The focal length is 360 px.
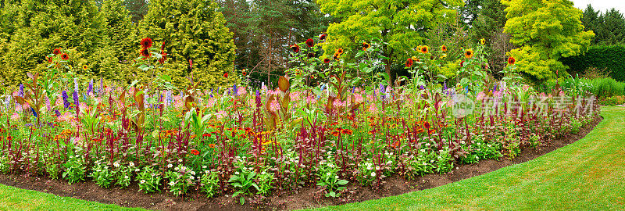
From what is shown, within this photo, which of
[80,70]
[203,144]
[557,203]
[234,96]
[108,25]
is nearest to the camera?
[557,203]

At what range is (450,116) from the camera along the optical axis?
4.75 metres

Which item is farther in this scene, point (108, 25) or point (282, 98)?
point (108, 25)

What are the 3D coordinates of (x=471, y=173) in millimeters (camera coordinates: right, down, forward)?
(1697, 721, 3842)

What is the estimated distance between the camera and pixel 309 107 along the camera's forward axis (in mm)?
4496

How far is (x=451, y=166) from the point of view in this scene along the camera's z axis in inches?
150

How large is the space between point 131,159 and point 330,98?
2.27 m

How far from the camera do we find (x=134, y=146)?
3537 mm

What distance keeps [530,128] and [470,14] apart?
2634cm

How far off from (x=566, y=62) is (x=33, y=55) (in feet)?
73.3

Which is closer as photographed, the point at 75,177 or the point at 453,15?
the point at 75,177

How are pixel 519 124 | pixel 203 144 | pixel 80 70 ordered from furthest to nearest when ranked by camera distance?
1. pixel 80 70
2. pixel 519 124
3. pixel 203 144

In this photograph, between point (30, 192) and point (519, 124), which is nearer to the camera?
point (30, 192)

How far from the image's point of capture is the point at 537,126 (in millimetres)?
4949

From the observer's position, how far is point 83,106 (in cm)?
384

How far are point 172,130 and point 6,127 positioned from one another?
3.21 m

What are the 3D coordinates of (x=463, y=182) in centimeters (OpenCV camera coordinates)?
(148, 75, 353)

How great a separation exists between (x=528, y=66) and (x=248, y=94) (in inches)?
569

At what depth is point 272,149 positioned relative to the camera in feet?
11.6

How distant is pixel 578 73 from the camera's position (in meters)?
17.8

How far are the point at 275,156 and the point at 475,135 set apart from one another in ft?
8.08

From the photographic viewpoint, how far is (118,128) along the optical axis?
3.80 m

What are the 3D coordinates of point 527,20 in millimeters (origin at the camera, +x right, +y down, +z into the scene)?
(9747, -3839, 16297)
